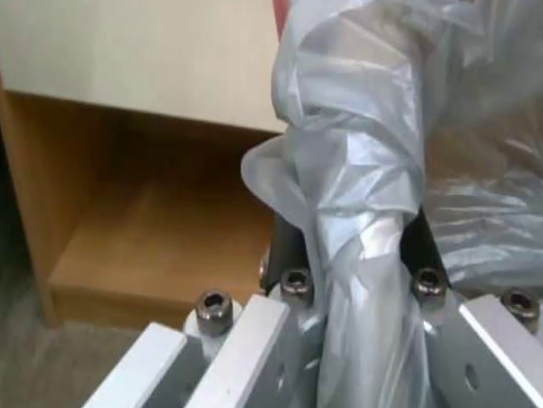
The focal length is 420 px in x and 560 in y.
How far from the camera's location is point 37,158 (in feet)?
1.67

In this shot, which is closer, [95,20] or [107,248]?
[95,20]

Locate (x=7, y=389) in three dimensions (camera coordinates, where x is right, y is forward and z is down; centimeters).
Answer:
(-32.6, 54.5, 17.1)

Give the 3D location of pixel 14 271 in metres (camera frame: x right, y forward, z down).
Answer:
(-0.380, 0.648, 0.074)

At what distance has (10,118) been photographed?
453 millimetres

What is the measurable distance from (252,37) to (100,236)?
14.47 inches

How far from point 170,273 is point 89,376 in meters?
0.14

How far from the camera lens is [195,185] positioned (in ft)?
2.38

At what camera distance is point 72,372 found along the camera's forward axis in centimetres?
56.3

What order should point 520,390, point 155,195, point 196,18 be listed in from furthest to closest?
point 155,195 → point 196,18 → point 520,390

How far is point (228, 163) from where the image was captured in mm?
774

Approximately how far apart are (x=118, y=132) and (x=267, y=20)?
0.46m

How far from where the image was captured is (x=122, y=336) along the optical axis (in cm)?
59.6

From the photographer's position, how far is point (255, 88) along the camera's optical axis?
0.41 meters

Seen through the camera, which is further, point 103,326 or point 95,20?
point 103,326

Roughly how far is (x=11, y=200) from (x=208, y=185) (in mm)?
329

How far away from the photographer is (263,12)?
1.222 ft

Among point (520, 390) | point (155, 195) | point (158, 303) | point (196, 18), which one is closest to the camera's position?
point (520, 390)

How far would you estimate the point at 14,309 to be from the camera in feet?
2.00

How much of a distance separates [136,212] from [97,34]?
0.985ft

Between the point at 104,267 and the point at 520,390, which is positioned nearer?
the point at 520,390

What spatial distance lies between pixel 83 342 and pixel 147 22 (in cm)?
36.0

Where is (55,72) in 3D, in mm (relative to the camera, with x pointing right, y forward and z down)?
(-214, 425, -98)
